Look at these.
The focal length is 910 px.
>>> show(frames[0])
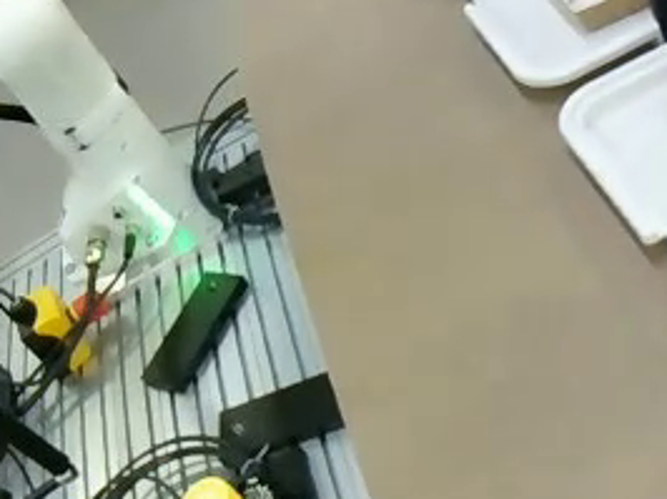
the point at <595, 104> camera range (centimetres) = 69.3
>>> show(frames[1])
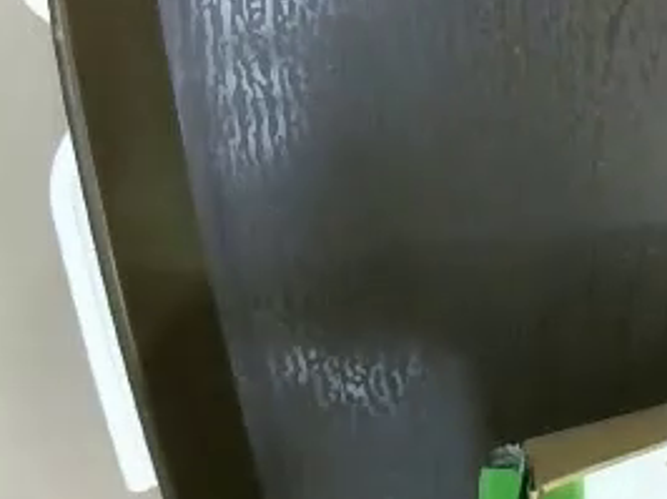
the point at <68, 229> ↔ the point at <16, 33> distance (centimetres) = 9.3
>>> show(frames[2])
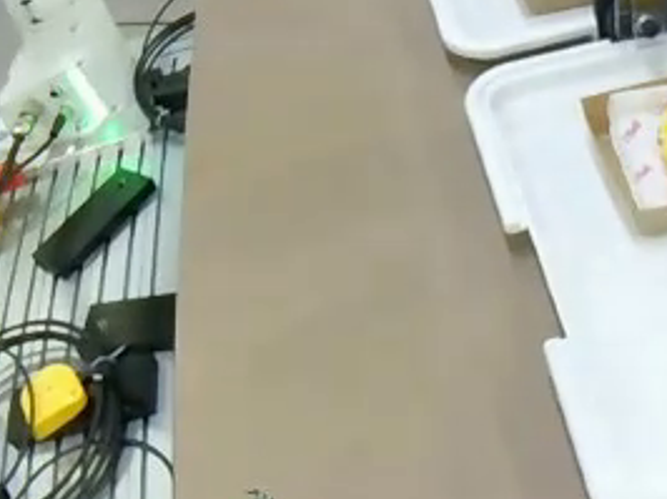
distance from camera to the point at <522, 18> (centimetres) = 77.4
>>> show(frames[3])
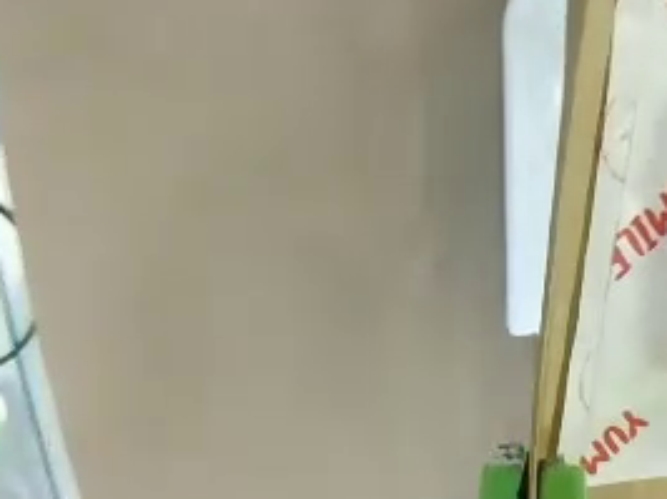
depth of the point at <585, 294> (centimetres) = 14.7
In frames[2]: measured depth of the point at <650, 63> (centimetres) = 67.7
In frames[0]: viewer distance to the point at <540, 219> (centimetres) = 67.0
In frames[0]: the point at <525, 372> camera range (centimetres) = 58.6
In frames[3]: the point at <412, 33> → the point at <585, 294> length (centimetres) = 26.5
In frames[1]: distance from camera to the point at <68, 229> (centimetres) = 40.7
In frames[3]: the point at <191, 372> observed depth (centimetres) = 46.1
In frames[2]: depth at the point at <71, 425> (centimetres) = 79.3
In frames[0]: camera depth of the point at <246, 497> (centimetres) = 78.8
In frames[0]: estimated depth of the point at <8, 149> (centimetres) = 337.9
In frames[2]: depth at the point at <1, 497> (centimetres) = 72.2
